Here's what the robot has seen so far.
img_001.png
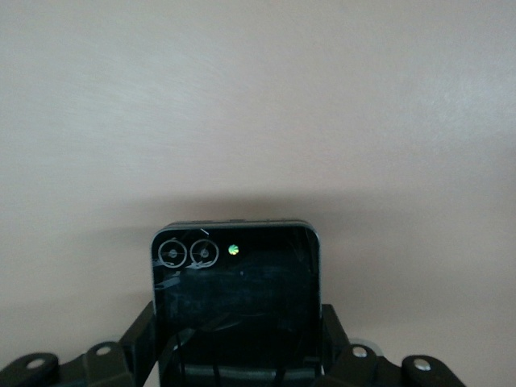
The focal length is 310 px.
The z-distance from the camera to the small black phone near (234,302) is 131 millimeters.
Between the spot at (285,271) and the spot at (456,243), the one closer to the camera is the spot at (285,271).
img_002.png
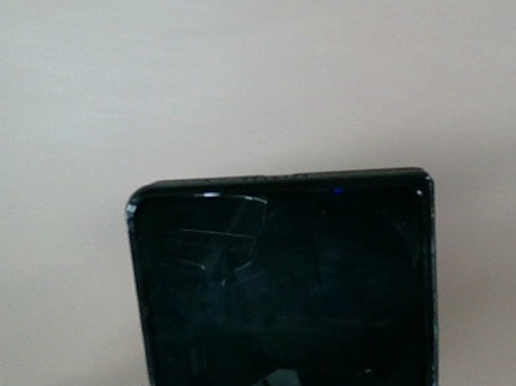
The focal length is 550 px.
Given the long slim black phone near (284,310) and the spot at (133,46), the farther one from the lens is the spot at (133,46).
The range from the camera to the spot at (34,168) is 302 millimeters.
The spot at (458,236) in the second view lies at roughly 311 millimeters from the camera.
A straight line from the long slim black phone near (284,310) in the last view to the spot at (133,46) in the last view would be 205 millimeters long.
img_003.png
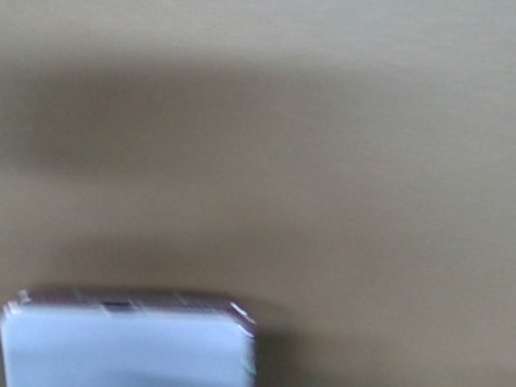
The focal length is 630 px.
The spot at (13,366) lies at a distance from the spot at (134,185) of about 64 millimeters.
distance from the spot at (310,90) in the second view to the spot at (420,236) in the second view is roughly 190 millimeters
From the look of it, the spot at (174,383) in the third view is 177 millimeters from the camera.
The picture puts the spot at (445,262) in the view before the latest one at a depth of 313 millimeters.
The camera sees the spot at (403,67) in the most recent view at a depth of 172 millimeters.
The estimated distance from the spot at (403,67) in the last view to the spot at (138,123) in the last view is 73 millimeters.
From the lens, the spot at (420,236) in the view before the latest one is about 122 millimeters away.
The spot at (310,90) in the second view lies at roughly 299 millimeters from the camera.
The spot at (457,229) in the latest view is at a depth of 185 millimeters.
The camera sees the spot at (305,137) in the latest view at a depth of 176 millimeters.
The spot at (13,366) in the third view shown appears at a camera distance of 174 millimeters.
